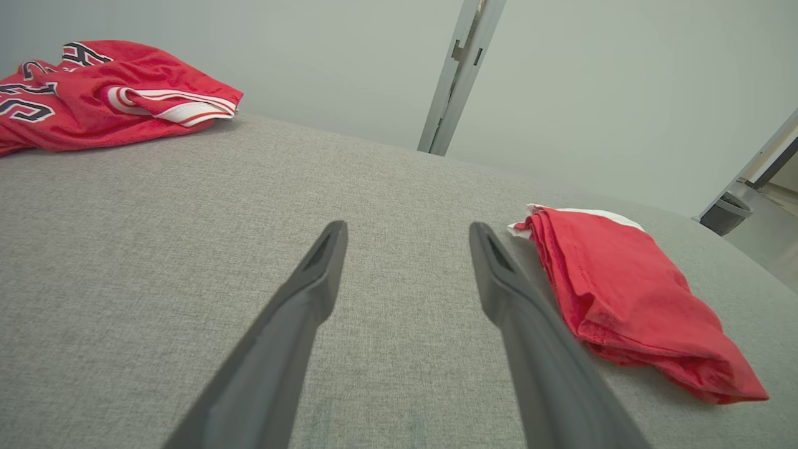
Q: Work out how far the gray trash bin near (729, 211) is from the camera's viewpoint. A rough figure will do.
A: around 101 centimetres
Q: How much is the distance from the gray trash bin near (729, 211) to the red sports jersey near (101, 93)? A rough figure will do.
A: around 162 centimetres
